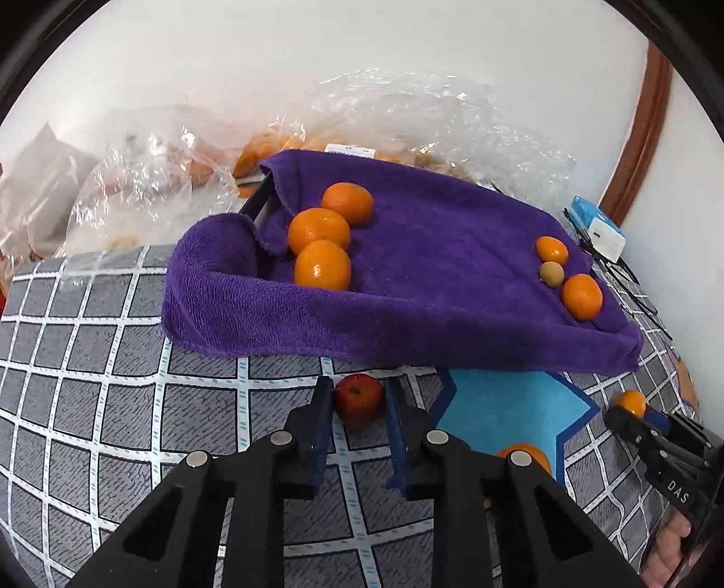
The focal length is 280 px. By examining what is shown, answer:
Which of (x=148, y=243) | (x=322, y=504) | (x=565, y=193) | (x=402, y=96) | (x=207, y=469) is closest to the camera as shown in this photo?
(x=207, y=469)

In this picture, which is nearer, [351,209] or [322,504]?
[322,504]

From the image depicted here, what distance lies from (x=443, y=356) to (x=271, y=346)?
0.284ft

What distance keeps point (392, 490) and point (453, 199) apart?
27.7 cm

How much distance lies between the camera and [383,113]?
0.941 feet

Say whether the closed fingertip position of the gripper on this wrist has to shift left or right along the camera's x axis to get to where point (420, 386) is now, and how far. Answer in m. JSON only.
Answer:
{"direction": "right", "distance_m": 0.033}

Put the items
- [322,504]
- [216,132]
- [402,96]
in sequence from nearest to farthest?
[322,504], [216,132], [402,96]

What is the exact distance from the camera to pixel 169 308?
119 millimetres

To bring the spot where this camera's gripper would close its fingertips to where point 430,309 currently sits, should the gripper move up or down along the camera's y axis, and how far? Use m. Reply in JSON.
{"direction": "up", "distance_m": 0.037}

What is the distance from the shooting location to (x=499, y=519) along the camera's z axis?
54 millimetres

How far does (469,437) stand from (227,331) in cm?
12.9

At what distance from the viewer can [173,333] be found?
12.0 cm

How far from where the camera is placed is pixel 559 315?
0.19 m

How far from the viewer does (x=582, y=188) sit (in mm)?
422

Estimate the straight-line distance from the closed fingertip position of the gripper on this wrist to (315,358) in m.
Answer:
0.03

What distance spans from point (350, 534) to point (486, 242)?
25.8 cm

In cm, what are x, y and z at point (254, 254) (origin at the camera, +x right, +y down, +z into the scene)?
(-5.9, -3.4, 14.8)

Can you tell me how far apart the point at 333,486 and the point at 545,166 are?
479 millimetres

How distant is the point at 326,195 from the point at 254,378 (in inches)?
5.71

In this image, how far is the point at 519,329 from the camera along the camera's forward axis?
0.13m

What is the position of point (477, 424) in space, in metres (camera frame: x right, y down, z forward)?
(0.063, 0.058, 0.128)

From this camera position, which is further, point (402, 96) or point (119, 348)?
point (402, 96)

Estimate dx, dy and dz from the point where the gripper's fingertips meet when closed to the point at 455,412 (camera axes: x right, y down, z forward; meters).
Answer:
(0.051, 0.016, 0.001)

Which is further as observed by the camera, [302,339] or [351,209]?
[351,209]

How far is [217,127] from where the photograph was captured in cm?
22.6

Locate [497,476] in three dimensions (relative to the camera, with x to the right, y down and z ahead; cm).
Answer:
(3.9, 4.6, 6.1)

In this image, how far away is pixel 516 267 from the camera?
22.3 cm
